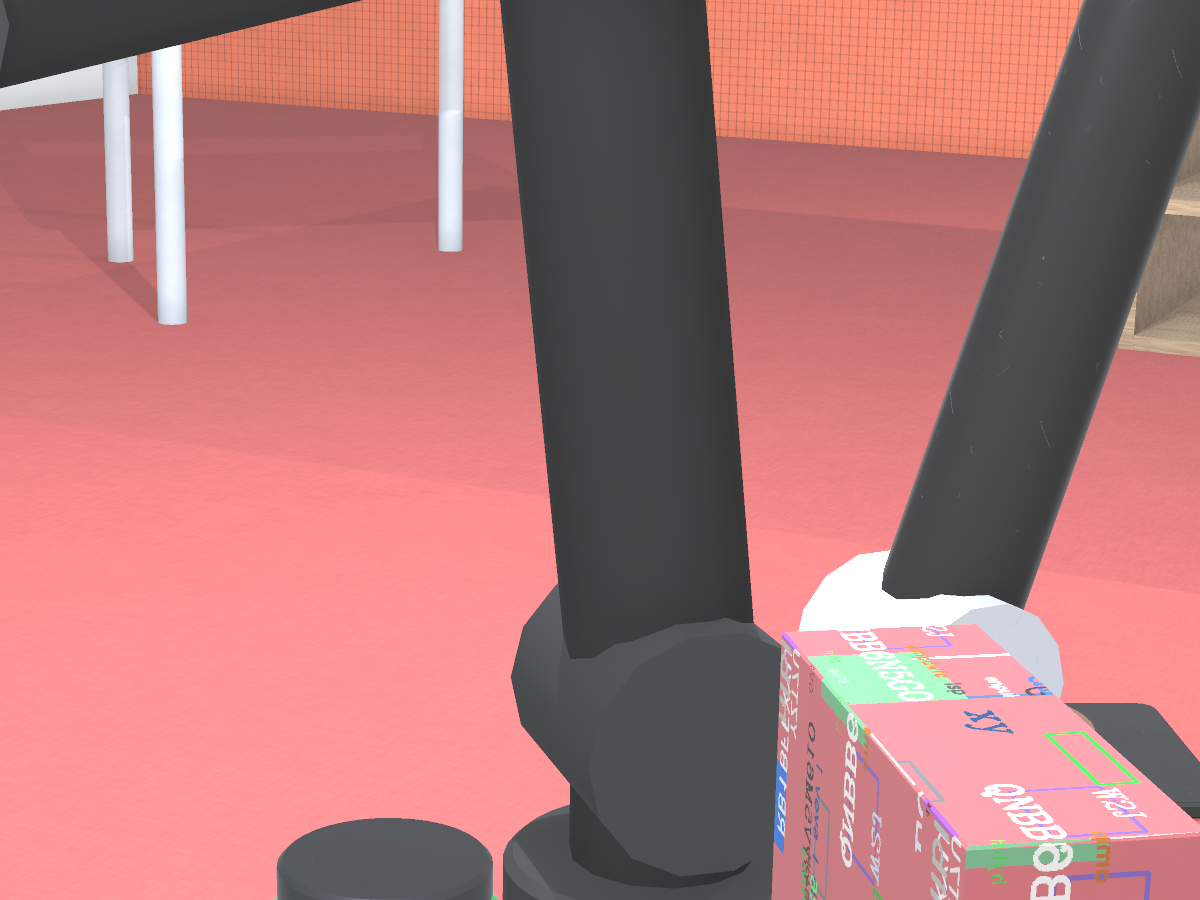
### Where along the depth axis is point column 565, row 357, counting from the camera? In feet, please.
Approx. 3.1 feet.

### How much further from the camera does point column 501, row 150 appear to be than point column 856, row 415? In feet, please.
Approx. 5.9 feet.

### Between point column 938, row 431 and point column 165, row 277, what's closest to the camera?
Point column 938, row 431.

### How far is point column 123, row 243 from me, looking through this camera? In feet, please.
Approx. 8.8 feet.

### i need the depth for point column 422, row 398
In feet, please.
Approx. 6.7 feet.

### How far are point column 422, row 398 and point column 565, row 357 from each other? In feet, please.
Approx. 3.6 feet.

